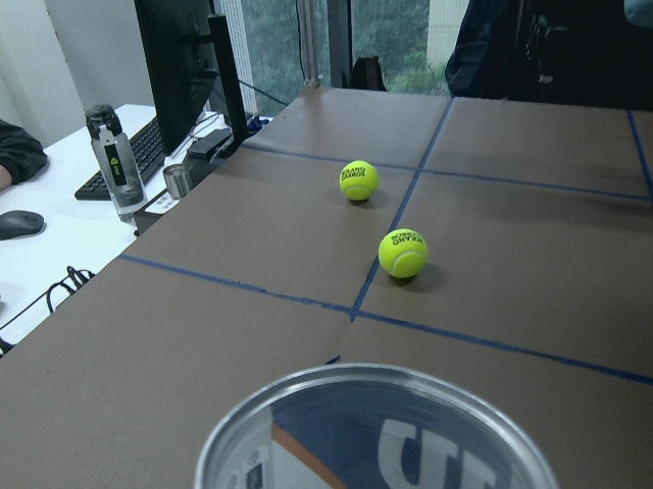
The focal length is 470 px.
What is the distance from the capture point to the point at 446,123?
108.8cm

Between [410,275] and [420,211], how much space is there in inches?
7.21

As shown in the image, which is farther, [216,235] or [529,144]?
[529,144]

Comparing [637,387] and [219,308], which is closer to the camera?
[637,387]

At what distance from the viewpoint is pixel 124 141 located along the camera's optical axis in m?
0.947

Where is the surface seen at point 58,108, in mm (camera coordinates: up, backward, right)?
(651, -2217, -1257)

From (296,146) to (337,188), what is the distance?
21.3cm

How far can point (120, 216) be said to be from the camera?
101.8 centimetres

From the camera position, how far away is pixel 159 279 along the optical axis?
703 millimetres

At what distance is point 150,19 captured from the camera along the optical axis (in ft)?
2.767

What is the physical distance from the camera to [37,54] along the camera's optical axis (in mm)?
2082

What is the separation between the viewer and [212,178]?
3.103 ft

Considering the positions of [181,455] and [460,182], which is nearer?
[181,455]

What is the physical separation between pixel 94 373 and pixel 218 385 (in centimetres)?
15.6

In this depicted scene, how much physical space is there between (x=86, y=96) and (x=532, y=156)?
203.2 cm

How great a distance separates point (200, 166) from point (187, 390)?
65.7 centimetres

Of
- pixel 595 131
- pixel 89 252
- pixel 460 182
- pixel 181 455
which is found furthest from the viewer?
pixel 595 131

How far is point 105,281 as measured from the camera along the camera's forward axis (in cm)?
70.5

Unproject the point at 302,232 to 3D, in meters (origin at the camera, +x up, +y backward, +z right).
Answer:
(0.024, -0.779, -0.040)

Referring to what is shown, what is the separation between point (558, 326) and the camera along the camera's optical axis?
0.583 meters

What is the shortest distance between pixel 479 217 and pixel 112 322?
22.73 inches

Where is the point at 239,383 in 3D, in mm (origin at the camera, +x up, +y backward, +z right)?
(-157, -544, -100)

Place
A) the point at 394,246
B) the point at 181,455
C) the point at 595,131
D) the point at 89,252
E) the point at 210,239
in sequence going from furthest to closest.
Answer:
1. the point at 595,131
2. the point at 89,252
3. the point at 210,239
4. the point at 394,246
5. the point at 181,455
